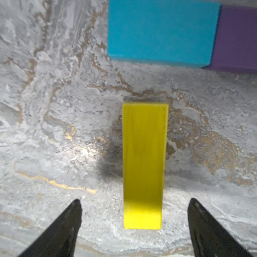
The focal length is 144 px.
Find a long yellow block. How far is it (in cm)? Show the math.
Position in the image: (144, 165)
Endpoints: (122, 165), (164, 166)
Size in pixels = √((164 − 122)² + (166 − 165)²) = 42 px
Actual size ≈ 2.7 cm
Distance = focal length × actual size ÷ size in pixels = 144 × 2.7 ÷ 42 = 9.3 cm
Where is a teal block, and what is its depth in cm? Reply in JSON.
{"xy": [161, 33], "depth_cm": 8.2}
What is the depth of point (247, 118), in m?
0.106
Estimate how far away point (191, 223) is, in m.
0.091
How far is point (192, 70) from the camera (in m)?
0.100
